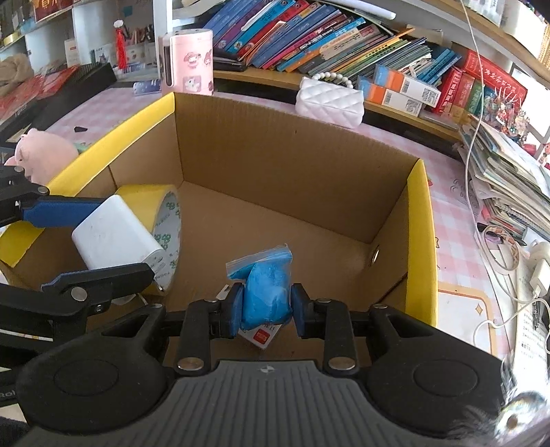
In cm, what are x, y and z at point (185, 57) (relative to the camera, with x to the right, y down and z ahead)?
(-11.0, -23.8, 28.8)

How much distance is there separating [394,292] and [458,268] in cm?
19.3

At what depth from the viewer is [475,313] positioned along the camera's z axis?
21.4 centimetres

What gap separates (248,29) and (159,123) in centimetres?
43.1

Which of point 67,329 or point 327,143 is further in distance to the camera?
point 327,143

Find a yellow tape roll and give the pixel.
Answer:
(162, 220)

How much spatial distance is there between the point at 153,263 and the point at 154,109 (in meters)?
0.152

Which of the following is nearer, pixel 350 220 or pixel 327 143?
pixel 327 143

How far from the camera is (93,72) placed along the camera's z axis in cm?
49.3

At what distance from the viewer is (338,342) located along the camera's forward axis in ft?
0.215

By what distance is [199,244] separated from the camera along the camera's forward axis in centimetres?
25.2

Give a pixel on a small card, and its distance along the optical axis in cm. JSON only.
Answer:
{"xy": [260, 335], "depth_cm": 18.2}

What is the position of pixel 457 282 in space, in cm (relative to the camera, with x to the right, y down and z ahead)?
(23.1, 6.6, 24.0)

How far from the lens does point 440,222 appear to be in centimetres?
30.4

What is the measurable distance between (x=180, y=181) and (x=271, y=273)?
20.9 cm

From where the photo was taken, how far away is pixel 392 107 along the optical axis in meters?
0.455

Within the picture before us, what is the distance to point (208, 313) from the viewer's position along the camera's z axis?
0.292 ft

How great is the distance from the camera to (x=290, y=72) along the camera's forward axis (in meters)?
0.524

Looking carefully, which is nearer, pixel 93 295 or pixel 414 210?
pixel 93 295
